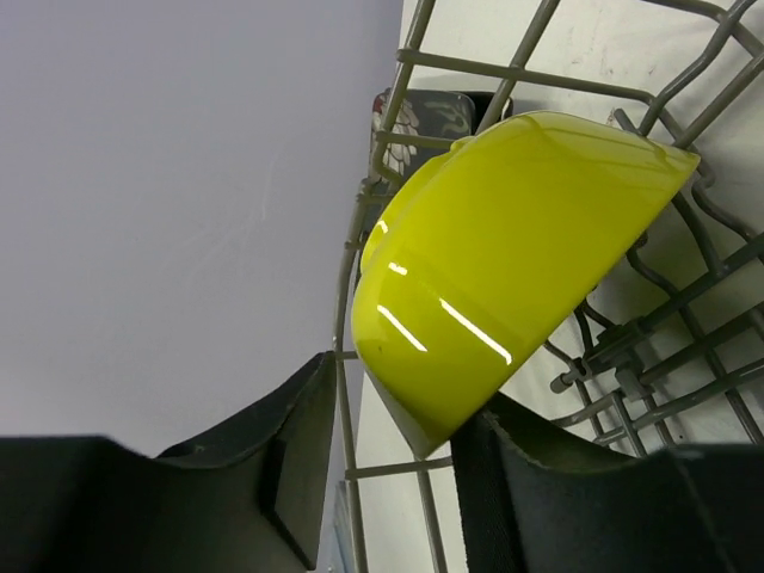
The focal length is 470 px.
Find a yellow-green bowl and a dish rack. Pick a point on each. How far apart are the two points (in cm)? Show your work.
Yellow-green bowl: pixel (507, 227), depth: about 9.6 cm
Dish rack: pixel (611, 352), depth: about 17.2 cm
Gap in the image plane: about 6.7 cm
Depth gap = 17.2 - 9.6 = 7.6 cm
Distance = sqrt(gap in the image plane^2 + depth gap^2) = sqrt(6.7^2 + 7.6^2) = 10.1 cm
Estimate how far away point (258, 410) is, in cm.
9.7
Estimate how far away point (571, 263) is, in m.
0.09
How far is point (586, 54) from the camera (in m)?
0.20
